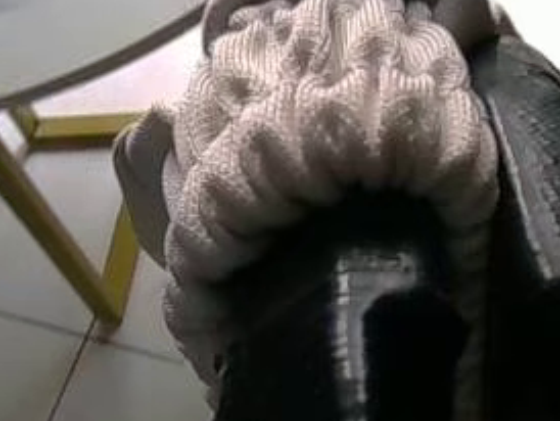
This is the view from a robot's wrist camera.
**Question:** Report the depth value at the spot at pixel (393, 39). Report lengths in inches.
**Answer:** 2.9

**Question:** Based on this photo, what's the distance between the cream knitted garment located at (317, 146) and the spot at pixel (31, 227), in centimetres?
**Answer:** 80.8

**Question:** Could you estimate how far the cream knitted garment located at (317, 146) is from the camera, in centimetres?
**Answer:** 6.5

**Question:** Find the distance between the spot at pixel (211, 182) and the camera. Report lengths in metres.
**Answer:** 0.067

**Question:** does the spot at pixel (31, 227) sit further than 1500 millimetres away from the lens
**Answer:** No

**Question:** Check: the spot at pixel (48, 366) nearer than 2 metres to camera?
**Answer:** Yes

